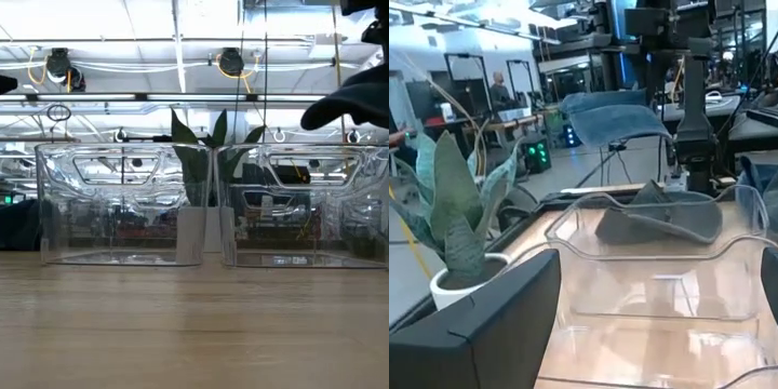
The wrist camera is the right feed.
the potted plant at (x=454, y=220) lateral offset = Left 18.4 cm.
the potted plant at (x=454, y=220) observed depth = 35.5 cm.
